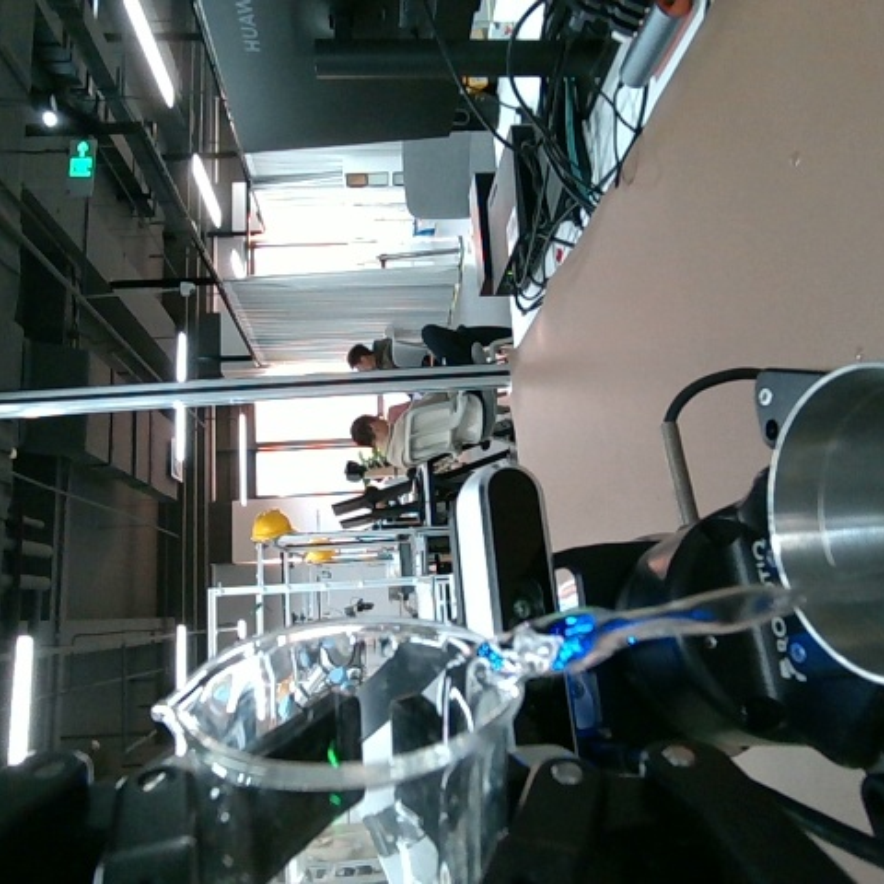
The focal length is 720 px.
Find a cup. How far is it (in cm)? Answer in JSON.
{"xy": [343, 744], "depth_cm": 13.6}
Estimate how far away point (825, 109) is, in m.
0.422
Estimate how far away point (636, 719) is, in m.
0.233
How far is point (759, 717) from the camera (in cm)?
20.8
